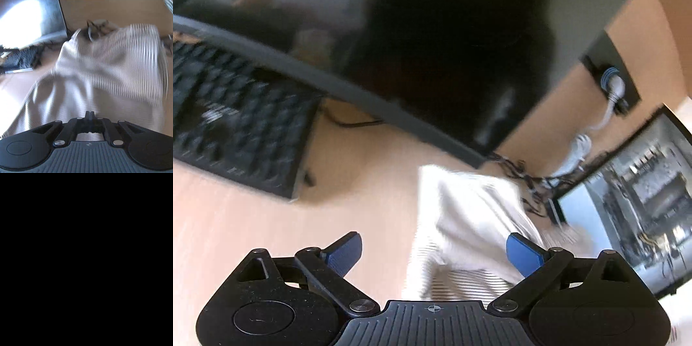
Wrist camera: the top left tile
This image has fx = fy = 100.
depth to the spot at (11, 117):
21.4 centimetres
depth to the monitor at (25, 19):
25.3 centimetres
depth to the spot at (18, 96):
26.9 centimetres
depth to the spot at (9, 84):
35.8 centimetres
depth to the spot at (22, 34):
31.0 centimetres
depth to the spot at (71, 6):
33.6 centimetres
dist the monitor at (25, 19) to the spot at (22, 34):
7.5 centimetres
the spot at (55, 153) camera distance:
4.5 centimetres
